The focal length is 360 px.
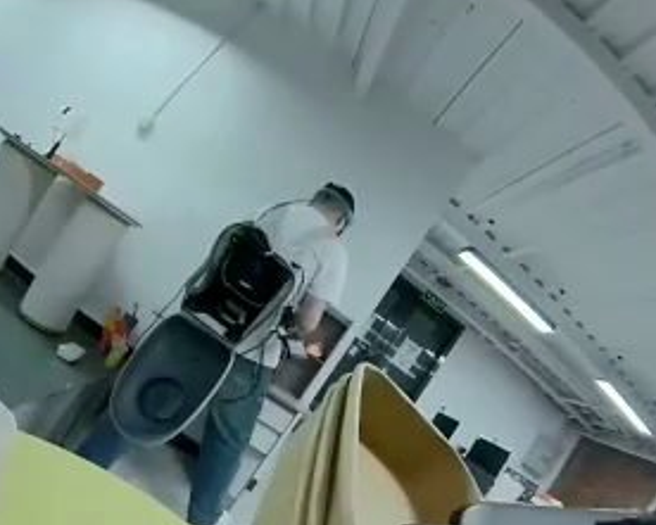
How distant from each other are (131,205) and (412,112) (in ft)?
3.70

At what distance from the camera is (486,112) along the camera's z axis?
4.219ft

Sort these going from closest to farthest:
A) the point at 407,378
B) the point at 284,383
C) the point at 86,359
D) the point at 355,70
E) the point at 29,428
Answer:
the point at 29,428
the point at 86,359
the point at 284,383
the point at 355,70
the point at 407,378

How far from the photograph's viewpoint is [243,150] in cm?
132.2

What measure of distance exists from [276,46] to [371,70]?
412mm

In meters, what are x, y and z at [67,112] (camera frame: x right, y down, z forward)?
(-0.943, -0.608, 1.191)

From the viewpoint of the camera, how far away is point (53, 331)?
2.967ft

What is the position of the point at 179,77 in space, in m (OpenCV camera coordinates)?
(-0.552, -0.732, 1.329)

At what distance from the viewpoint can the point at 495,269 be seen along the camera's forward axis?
1678 mm

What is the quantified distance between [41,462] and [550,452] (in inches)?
136.95

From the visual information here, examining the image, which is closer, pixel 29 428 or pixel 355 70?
pixel 29 428

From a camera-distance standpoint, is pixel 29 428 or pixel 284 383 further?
pixel 284 383

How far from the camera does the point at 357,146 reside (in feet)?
4.63

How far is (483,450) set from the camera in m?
1.80

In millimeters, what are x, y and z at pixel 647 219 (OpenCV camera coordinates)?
(1139, -221, 1095)

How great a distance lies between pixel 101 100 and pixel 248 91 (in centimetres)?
55.7

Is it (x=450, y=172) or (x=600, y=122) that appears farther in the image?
(x=450, y=172)

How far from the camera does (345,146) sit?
1403 mm

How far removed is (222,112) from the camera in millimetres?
1334

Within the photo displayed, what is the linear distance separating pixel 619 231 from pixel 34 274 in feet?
7.09

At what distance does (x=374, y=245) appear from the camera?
135.7 centimetres

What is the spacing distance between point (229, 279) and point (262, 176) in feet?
2.27

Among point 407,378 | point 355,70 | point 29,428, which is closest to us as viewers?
point 29,428
